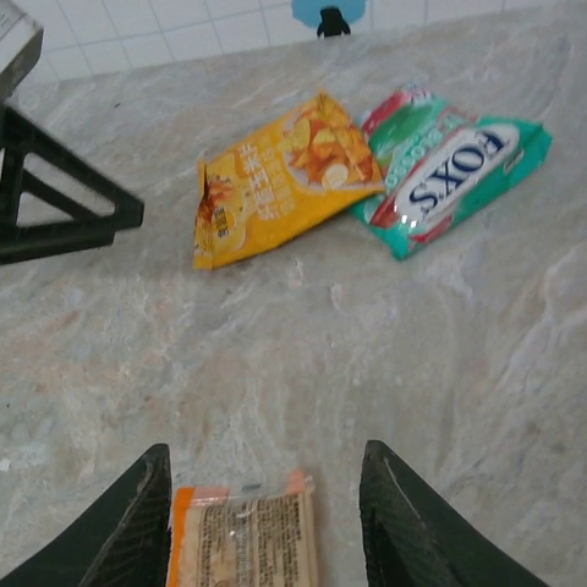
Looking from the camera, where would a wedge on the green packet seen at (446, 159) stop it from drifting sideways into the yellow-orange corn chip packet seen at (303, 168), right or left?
Left.

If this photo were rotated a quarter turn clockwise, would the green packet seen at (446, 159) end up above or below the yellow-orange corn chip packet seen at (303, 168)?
Below.

